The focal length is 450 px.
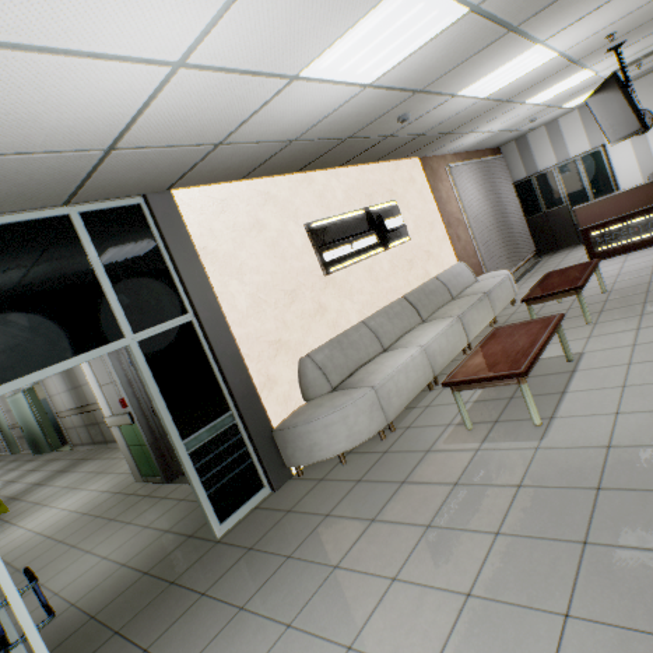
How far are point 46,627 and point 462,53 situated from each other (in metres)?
6.29

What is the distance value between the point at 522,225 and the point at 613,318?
707 cm

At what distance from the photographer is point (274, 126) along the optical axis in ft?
13.0

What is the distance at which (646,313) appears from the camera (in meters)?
5.41

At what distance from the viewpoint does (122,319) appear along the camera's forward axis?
3.99 m

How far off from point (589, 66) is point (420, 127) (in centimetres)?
299

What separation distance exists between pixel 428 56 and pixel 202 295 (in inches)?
119

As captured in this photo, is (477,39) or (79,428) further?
(79,428)

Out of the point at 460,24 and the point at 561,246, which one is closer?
the point at 460,24

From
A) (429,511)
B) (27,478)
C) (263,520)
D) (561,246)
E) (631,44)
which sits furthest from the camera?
(561,246)

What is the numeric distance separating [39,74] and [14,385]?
2.27 metres

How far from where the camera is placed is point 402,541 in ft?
10.3

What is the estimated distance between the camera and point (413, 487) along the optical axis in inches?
148

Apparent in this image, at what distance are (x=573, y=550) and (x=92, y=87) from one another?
3604 millimetres

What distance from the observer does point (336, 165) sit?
650 cm

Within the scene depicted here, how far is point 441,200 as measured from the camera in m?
9.07

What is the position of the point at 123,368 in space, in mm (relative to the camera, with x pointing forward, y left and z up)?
(6225, 2830, -577)

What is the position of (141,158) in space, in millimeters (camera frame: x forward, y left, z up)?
(3478, 1453, 1325)

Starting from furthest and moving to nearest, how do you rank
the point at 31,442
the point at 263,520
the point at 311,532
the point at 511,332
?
the point at 31,442
the point at 511,332
the point at 263,520
the point at 311,532

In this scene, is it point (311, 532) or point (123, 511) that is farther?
point (123, 511)

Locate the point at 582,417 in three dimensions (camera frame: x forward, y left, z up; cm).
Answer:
(377, -213, -75)

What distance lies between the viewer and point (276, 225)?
5.57m

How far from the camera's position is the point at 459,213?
9.64 meters
